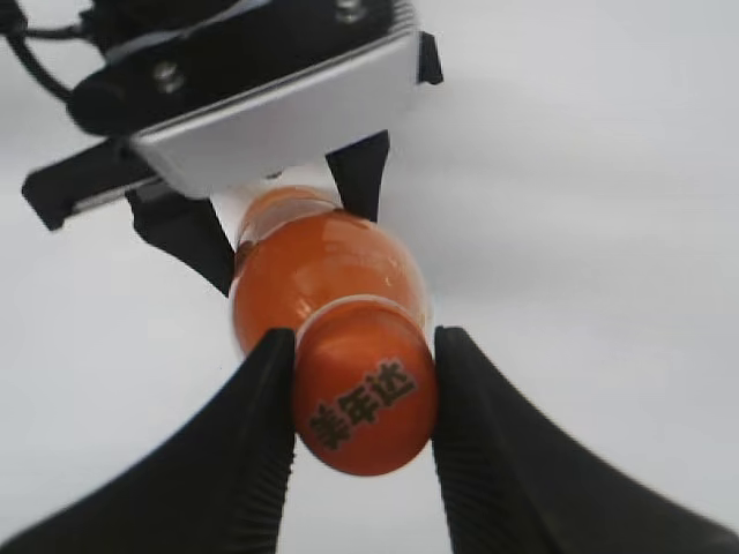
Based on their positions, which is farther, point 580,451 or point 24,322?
point 24,322

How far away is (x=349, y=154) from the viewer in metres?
0.213

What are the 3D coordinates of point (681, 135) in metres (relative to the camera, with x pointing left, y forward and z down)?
(-0.207, 0.383, -0.081)

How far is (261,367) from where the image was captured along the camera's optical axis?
9.9 centimetres

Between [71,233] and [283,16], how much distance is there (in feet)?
0.755

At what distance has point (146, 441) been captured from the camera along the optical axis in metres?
0.333

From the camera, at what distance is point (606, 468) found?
0.238 feet

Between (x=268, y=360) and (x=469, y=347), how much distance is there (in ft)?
0.123

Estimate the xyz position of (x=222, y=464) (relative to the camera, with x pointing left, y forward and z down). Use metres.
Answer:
(0.019, 0.073, 0.027)

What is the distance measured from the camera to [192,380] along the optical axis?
0.333 metres

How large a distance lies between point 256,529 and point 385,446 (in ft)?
0.099

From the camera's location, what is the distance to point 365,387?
0.102 meters

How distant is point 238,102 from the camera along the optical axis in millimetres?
128

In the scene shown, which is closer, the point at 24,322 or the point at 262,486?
the point at 262,486

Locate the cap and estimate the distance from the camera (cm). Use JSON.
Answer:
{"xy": [365, 399], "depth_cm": 10.2}

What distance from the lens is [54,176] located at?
0.664ft

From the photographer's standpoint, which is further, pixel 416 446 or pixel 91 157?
pixel 91 157

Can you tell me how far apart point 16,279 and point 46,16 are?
13.8cm
